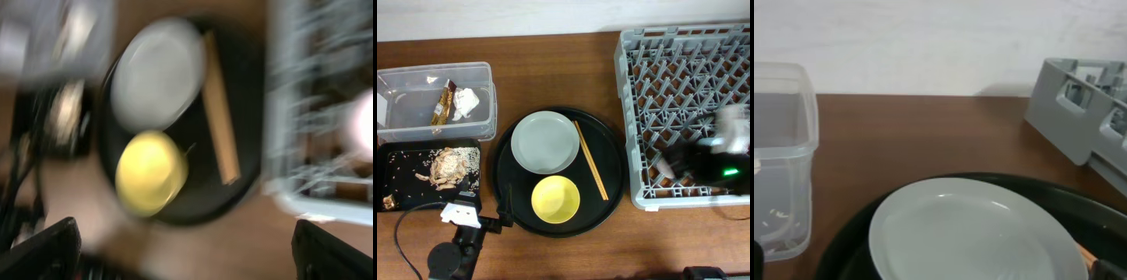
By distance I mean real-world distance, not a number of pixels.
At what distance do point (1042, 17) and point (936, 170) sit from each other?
385 mm

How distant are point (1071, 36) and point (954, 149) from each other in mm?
367

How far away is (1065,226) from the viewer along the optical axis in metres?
0.406

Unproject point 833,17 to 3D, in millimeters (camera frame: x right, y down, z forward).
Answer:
(-165, -189, 568)

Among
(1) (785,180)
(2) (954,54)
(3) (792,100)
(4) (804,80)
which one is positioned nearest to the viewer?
(1) (785,180)

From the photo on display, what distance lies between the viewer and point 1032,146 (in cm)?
57.4

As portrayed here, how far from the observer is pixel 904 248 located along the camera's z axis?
333 mm

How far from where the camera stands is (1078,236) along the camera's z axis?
39.5 cm

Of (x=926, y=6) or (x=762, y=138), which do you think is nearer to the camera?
(x=762, y=138)

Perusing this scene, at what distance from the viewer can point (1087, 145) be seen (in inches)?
20.78

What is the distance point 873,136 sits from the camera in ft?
1.705

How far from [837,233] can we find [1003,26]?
481 mm

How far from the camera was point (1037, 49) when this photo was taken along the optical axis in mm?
716

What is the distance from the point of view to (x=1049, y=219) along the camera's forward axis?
37.4 centimetres

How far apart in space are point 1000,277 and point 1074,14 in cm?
54.8

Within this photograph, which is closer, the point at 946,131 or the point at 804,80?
the point at 804,80

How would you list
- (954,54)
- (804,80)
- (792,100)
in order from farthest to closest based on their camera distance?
(954,54) > (792,100) > (804,80)

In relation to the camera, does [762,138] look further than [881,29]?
No

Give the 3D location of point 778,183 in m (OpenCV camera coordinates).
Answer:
(-0.113, 0.030, 0.250)

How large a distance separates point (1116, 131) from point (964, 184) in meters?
0.227

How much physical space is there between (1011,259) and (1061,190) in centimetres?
11.7

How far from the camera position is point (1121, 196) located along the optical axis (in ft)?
1.591

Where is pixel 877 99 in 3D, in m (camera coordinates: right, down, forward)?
(-0.108, -0.069, 0.631)
